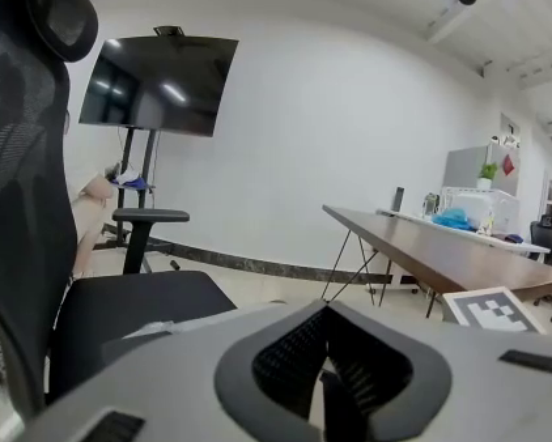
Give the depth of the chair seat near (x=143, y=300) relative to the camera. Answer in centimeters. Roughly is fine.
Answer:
50 cm.
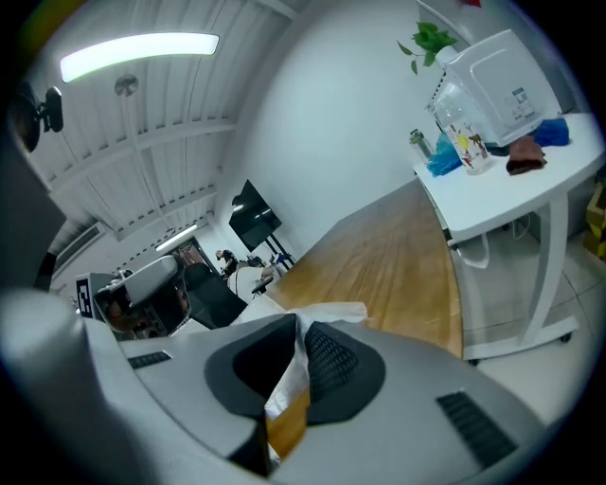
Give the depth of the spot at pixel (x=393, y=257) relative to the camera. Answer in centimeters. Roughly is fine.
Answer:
23 cm.
